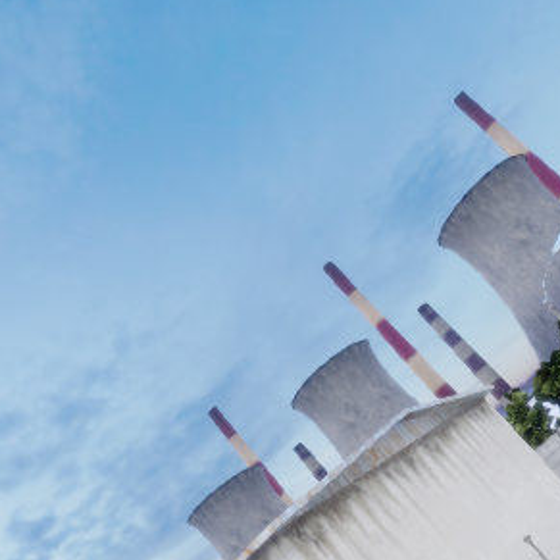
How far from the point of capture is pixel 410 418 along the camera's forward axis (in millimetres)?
21231

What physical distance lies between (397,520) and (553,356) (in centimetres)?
3544

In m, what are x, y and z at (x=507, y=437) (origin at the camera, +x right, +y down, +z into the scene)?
(9.88, 6.91, 24.90)

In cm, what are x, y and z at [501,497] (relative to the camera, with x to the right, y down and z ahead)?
(806, 795, 2068)

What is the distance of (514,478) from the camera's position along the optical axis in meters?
22.4

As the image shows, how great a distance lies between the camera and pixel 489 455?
22.7 meters

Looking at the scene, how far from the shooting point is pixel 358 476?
56.1ft

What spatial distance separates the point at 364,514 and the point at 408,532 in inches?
62.3

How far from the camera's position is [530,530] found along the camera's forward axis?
789 inches

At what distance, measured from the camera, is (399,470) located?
18.4 m

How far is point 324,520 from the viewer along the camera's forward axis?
1490 centimetres

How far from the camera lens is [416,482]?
18474 mm

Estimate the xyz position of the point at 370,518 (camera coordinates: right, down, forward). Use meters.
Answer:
(2.49, 6.53, 15.89)

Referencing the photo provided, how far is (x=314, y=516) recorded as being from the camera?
14.8 metres
